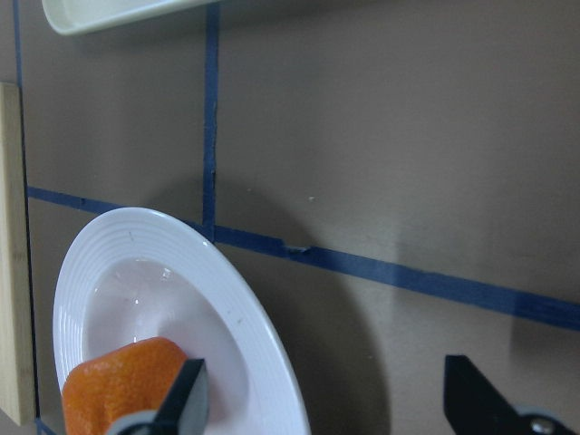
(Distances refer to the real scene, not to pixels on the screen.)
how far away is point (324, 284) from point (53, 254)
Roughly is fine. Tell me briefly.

Straight line: 275 mm.

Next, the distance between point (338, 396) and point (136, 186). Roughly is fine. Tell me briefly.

About 184 mm apart.

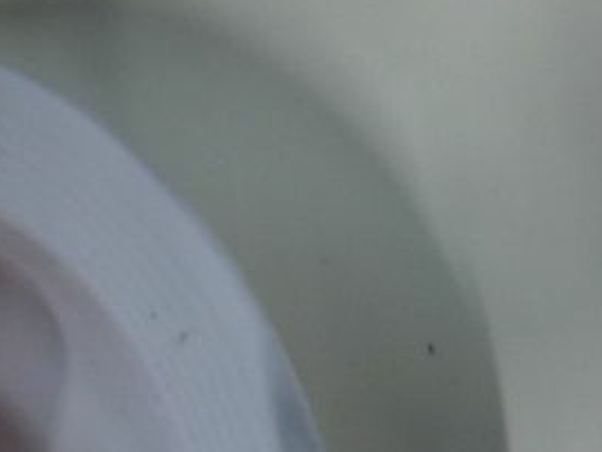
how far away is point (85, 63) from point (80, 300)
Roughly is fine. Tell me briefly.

Straight line: 57 mm.

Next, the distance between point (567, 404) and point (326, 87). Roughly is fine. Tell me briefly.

About 75 mm apart.

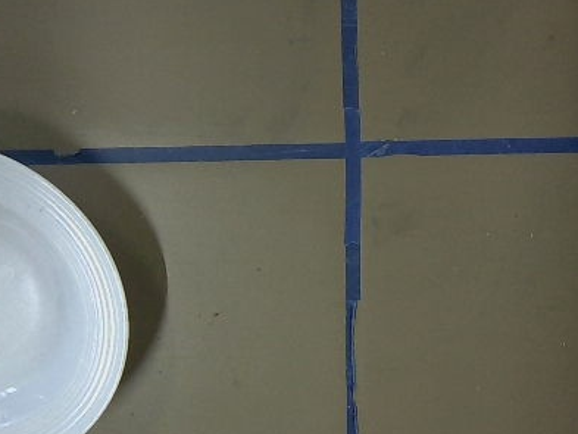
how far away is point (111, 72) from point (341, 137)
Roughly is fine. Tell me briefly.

Straight line: 149 mm.

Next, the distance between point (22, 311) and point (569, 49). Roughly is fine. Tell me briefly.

About 393 mm apart.

